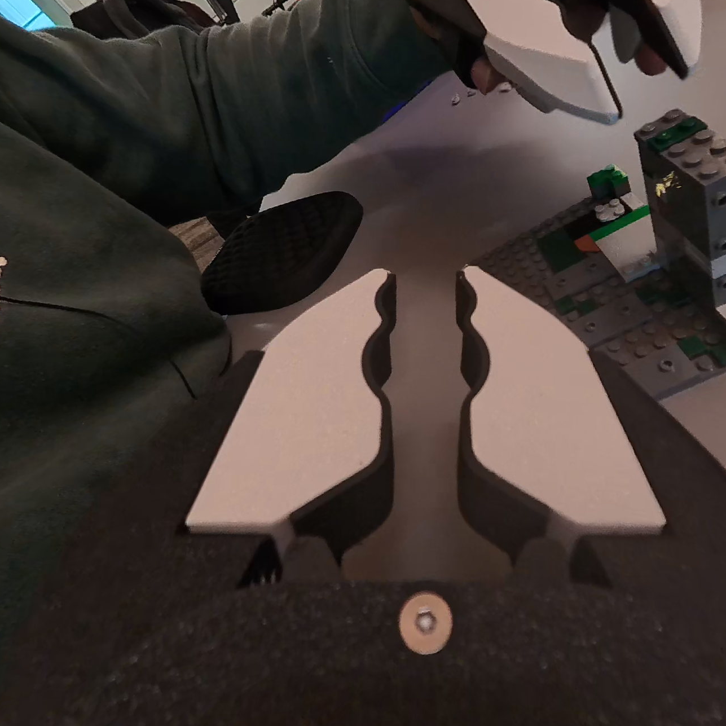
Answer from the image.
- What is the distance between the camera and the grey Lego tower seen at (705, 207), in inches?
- It's 4.7 inches away.
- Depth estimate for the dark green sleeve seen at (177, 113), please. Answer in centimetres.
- Roughly 35.3 centimetres.
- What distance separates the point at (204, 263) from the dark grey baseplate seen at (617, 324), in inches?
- Around 105.8 inches.
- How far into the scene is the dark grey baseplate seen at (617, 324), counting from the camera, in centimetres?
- 18.3 centimetres, roughly.
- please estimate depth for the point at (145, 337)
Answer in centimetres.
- Depth: 30.5 centimetres.
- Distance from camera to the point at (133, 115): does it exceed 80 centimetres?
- no
